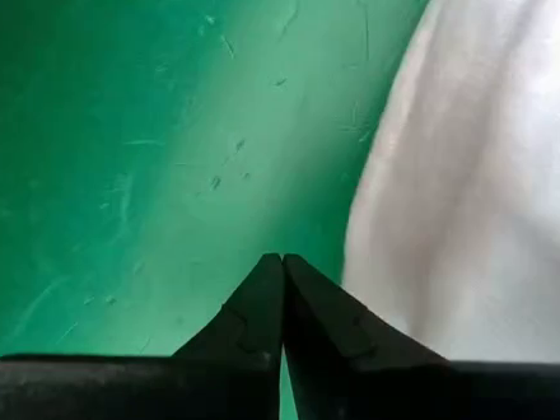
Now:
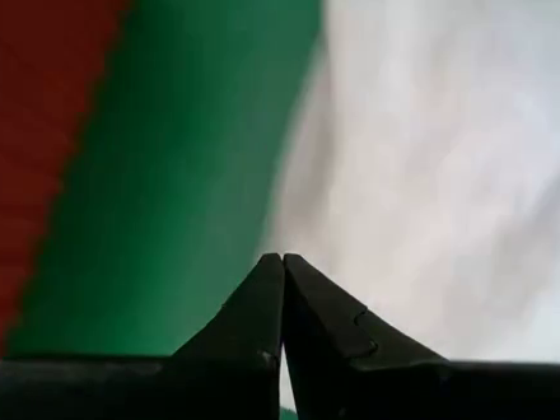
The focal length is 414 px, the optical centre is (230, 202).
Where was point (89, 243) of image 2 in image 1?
[25, 41]
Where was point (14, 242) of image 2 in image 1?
out of view
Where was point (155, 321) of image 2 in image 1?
[139, 205]
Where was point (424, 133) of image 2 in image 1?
out of view
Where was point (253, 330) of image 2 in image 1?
on the gripper
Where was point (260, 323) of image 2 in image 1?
on the gripper
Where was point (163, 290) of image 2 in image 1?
[159, 148]
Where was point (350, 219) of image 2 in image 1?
out of view
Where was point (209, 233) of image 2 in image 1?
[266, 39]
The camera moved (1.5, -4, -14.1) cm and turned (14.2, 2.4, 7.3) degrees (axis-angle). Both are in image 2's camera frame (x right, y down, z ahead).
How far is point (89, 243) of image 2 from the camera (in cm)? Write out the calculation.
In image 1: (25, 41)
Lens distortion: small
Corrected for the turn = (25, 41) rotated by (-14.2, -2.4, -7.3) degrees = (3, 175)
Shift in x = 3 - 89 = -86 px
Pixels from centre = 3 - 230 = -227 px
Depth = (focal length * move right - pixels from centre * move ahead) / shift = (414 * 1.5 - (-227) * (-14.1)) / (-86) = (621 - 3200.7) / (-86) = -2579.7 / (-86) = 30.0 cm
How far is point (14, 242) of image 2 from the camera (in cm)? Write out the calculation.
In image 1: out of view, so can't triangulate
Estimated depth ~ 27.4 cm
